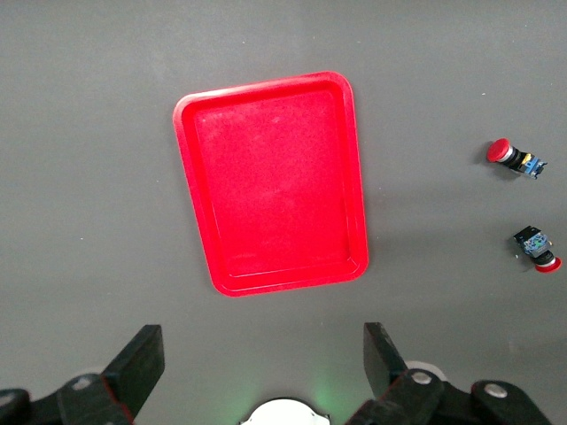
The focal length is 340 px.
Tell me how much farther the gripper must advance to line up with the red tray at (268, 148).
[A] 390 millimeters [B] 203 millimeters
A
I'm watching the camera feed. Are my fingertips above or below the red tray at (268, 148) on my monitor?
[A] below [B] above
A
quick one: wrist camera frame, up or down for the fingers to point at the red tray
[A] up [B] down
A
